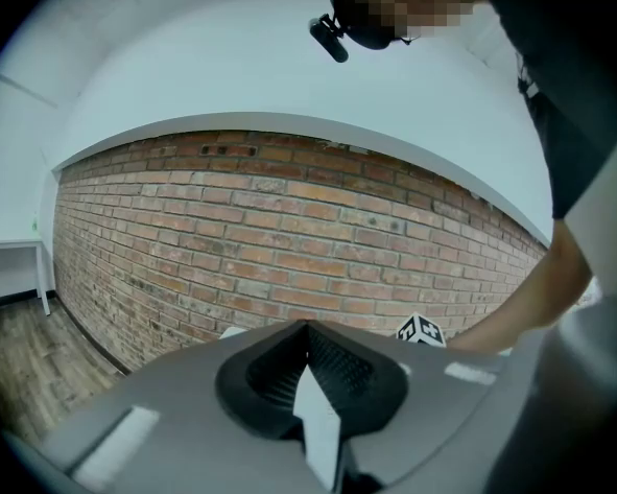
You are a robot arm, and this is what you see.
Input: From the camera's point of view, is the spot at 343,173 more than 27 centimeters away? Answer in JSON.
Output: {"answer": true}
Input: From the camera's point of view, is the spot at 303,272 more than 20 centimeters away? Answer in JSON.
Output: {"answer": true}
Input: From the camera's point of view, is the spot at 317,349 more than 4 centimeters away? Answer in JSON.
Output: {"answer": true}
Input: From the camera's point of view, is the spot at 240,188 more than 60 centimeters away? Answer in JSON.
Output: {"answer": false}
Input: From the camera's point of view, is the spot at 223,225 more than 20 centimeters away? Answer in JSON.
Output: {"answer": true}
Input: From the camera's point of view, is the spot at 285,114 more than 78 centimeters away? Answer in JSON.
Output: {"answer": false}
